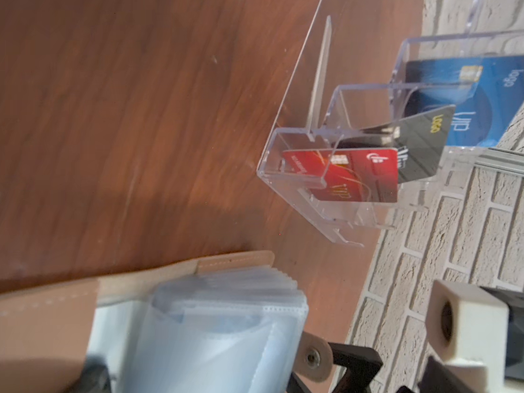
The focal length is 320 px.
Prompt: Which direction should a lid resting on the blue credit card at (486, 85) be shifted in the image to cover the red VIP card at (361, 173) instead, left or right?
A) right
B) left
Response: B

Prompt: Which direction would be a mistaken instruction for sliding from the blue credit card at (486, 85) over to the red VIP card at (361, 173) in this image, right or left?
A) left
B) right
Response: B

